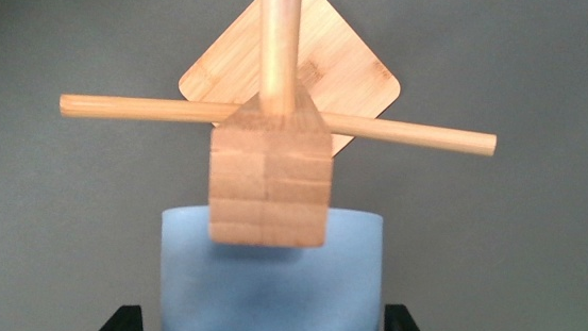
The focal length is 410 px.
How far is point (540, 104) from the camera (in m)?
0.42
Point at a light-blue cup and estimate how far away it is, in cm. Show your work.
Location: (271, 327)
Edges: (162, 317), (379, 317)
Size in pixels = 379 - 162 = 217 px
True size ≈ 7.1 cm
Distance from the camera = focal length * true size / size in pixels = 410 * 7.1 / 217 = 13.4 cm
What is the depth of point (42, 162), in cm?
44.3
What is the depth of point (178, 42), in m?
0.41
